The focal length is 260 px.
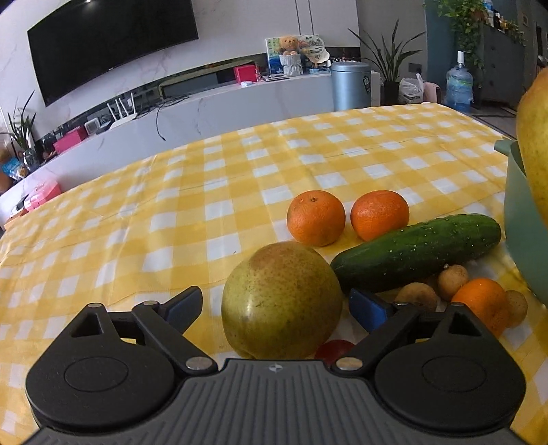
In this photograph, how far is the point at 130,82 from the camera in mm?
1309

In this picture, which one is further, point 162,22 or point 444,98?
point 444,98

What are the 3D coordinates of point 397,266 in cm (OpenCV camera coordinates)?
(7.9, 2.4, 15.1)

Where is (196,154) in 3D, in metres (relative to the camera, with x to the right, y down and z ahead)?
(-0.128, -0.120, 0.389)

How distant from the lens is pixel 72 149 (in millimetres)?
1241

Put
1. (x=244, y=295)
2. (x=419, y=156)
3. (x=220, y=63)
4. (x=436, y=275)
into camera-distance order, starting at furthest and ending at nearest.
(x=220, y=63), (x=419, y=156), (x=436, y=275), (x=244, y=295)

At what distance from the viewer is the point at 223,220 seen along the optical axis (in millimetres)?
252

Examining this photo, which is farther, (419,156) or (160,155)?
(160,155)

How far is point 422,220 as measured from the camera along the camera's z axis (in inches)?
8.33

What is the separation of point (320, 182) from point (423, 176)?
128 millimetres

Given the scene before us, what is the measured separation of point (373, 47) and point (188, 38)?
1.339 meters

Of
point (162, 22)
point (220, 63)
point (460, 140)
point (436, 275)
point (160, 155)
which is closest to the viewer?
point (436, 275)

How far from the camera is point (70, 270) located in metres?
0.226

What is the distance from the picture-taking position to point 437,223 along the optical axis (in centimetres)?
16.0

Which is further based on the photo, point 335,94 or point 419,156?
point 335,94

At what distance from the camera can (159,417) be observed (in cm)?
3.9

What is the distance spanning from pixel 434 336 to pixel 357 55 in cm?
210.3

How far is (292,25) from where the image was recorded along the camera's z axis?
1.341 meters

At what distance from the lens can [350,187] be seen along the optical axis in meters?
0.264

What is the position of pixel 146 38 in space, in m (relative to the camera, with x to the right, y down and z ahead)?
(-0.802, -1.180, 1.107)

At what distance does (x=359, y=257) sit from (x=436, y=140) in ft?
1.028

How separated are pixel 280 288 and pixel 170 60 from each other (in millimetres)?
1789

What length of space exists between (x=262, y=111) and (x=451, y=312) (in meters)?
1.588
